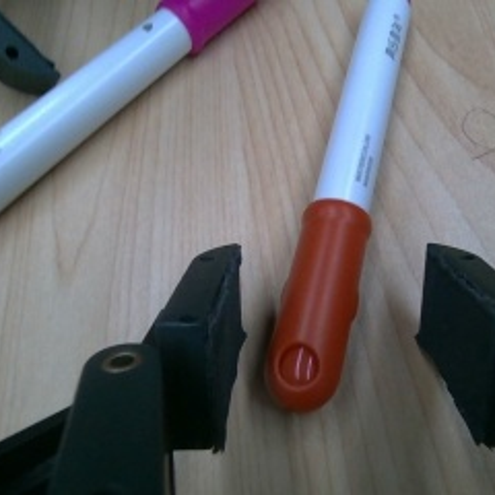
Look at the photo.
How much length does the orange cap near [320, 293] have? ~48 mm
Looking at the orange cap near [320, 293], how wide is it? ~16 mm
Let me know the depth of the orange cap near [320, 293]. ~96 mm
